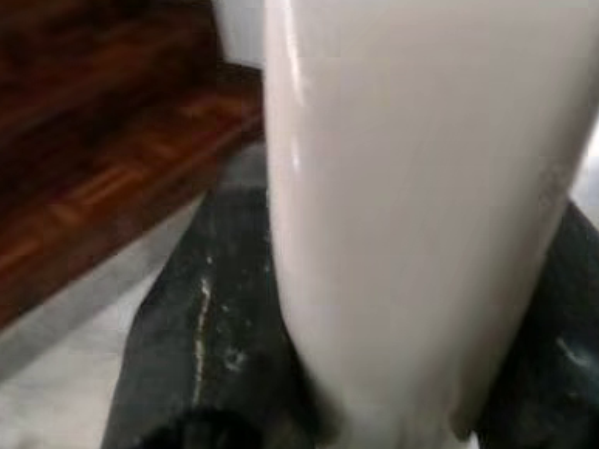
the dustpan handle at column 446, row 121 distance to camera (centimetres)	7.2
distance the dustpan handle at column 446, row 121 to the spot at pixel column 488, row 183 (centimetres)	0.9
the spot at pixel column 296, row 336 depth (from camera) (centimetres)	6.4
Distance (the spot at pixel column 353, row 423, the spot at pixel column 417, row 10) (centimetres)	4.4
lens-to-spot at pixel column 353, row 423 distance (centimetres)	6.7
